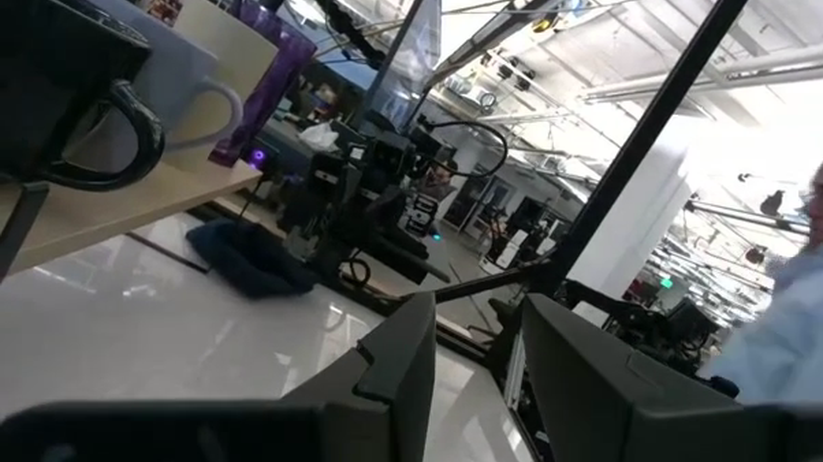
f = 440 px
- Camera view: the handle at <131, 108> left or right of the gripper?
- left
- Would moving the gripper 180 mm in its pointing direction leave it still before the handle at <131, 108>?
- no
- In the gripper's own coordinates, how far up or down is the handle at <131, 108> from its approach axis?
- 41 mm up
